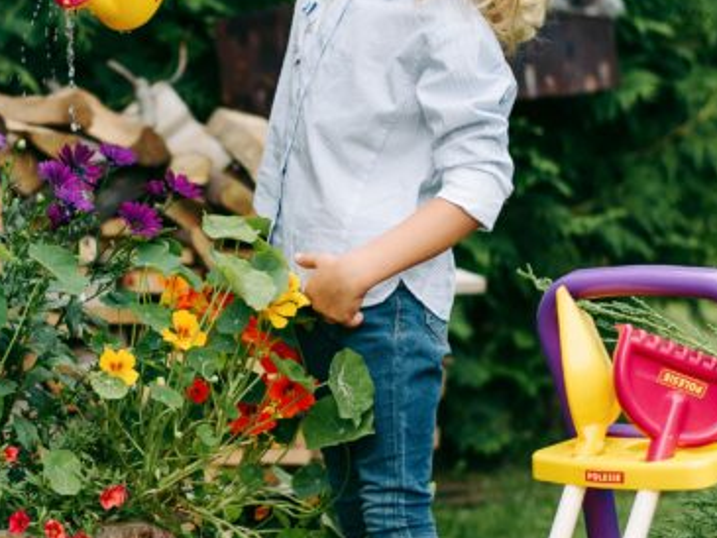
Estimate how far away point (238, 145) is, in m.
4.113
